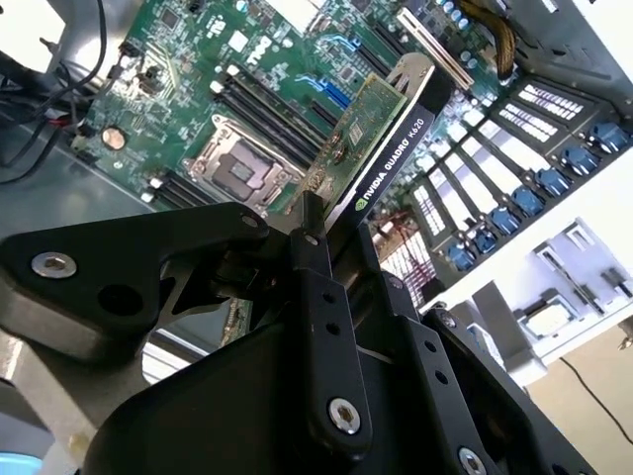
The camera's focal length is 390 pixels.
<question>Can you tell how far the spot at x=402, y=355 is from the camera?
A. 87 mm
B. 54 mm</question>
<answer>A</answer>
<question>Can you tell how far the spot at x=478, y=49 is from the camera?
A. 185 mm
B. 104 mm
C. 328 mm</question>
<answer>C</answer>
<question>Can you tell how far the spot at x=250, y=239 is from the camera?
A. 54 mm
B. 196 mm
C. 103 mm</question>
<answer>C</answer>
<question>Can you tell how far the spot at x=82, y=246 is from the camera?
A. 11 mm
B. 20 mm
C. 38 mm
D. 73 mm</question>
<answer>D</answer>
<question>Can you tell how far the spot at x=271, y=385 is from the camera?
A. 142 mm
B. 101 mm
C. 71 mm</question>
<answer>C</answer>
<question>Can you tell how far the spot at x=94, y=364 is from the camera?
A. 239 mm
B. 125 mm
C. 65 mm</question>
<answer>C</answer>
